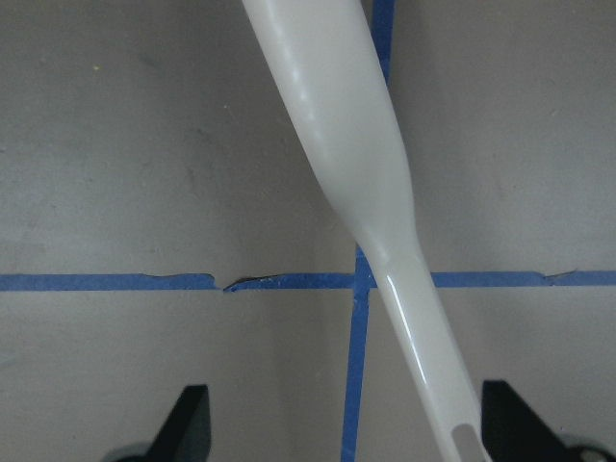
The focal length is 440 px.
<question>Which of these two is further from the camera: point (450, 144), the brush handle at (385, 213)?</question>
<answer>It's point (450, 144).</answer>
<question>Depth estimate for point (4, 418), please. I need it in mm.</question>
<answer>It's 271 mm away.</answer>
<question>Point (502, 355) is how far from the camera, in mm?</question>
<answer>About 280 mm from the camera.</answer>
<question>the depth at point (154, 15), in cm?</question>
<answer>I'd estimate 19.8 cm.</answer>
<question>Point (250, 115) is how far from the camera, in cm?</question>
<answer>I'd say 21.7 cm.</answer>
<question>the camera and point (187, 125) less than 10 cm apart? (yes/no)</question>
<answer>no</answer>
